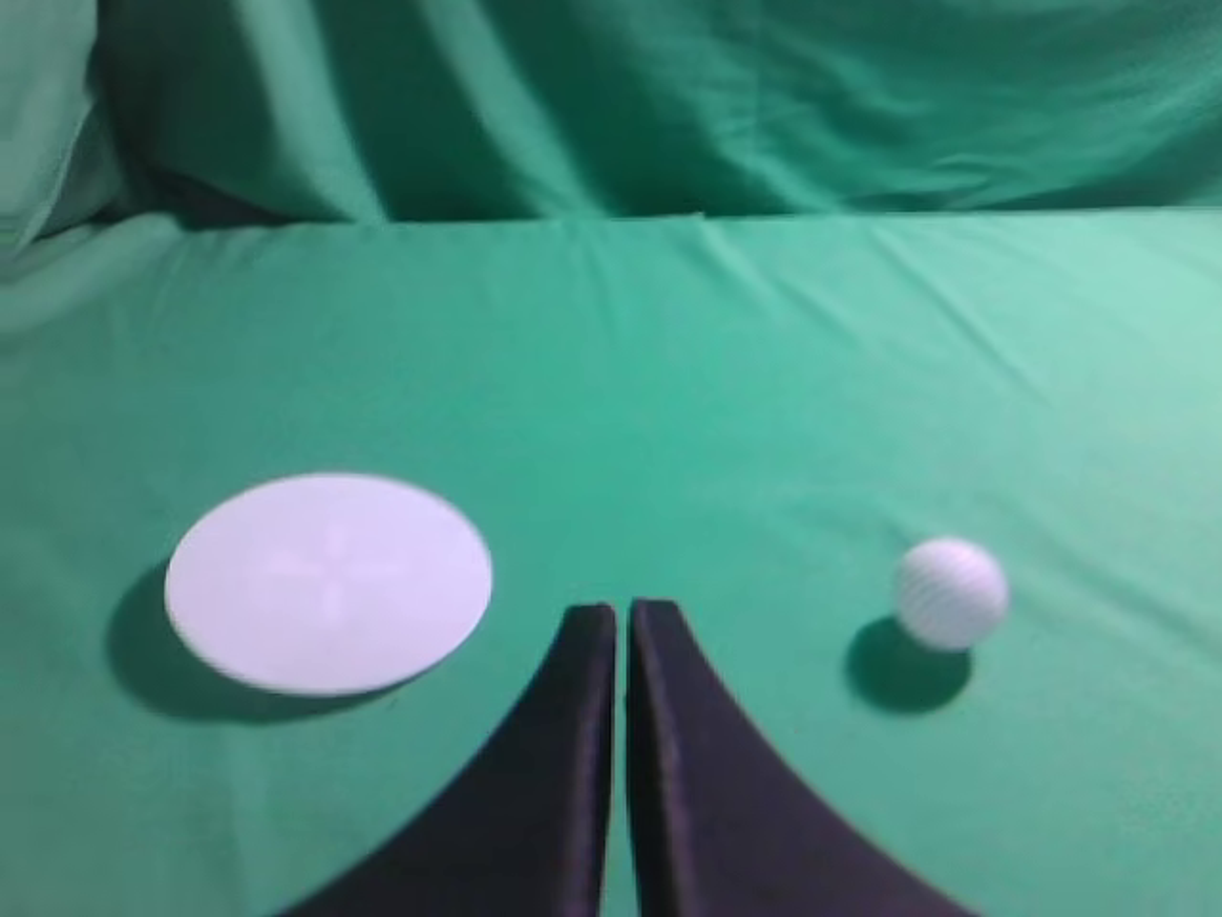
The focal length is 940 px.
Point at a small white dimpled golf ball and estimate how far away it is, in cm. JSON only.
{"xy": [951, 595], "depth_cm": 33.0}
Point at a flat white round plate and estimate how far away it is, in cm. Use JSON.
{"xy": [331, 581], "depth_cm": 36.1}
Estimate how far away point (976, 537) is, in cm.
41.1
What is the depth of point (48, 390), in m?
0.482
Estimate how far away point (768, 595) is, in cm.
37.5
